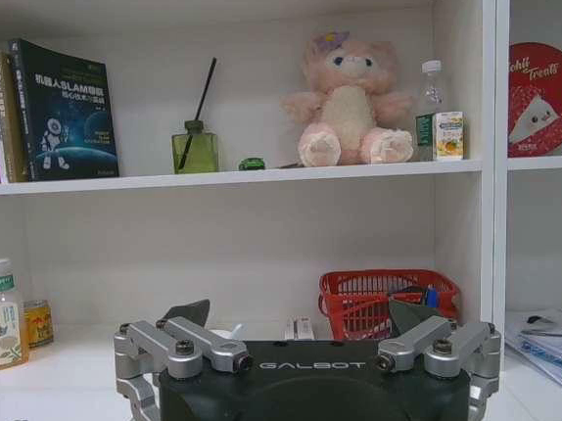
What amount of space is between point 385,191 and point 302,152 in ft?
0.917

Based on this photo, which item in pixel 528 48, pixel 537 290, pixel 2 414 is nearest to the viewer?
pixel 2 414

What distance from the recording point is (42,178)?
0.715 meters

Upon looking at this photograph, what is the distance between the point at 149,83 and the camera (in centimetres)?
86.6

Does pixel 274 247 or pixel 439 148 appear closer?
pixel 439 148

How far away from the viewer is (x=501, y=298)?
2.008ft

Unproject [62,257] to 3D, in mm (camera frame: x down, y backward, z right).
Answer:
(114, -929, -532)

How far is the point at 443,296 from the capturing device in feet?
2.231

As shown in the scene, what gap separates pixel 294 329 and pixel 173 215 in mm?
376

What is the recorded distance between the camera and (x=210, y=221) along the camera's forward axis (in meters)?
0.887

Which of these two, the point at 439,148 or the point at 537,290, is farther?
the point at 537,290

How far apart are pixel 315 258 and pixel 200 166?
0.329 m

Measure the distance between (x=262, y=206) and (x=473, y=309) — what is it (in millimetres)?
467

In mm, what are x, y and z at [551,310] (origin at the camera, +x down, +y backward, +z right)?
(218, -824, 587)

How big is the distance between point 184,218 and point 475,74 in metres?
0.644

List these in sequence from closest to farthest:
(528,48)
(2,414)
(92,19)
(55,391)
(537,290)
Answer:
(2,414) < (55,391) < (528,48) < (92,19) < (537,290)

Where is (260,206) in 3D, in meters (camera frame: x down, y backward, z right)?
(-0.009, -0.873, -0.045)

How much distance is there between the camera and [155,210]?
35.29 inches

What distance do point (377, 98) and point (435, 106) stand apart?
11.6cm

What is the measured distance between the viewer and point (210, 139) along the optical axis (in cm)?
82.6

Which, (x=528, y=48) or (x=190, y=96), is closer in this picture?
(x=528, y=48)

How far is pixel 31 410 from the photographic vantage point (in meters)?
0.557

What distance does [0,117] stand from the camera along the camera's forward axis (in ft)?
2.288
